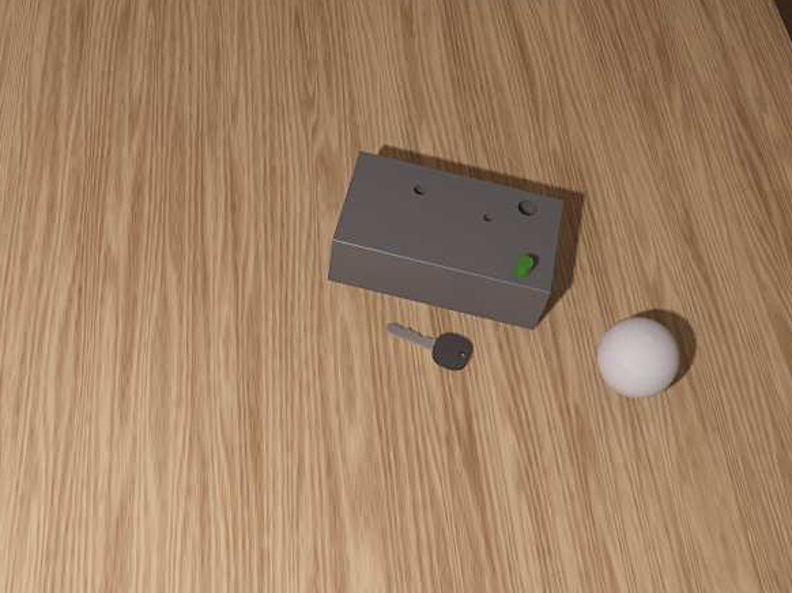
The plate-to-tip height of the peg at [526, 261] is 0.9 centimetres.
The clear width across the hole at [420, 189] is 0.7 centimetres.
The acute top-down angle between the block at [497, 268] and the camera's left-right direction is 12°.
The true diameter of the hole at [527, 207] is 1.1 centimetres.
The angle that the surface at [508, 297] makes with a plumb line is 0°.
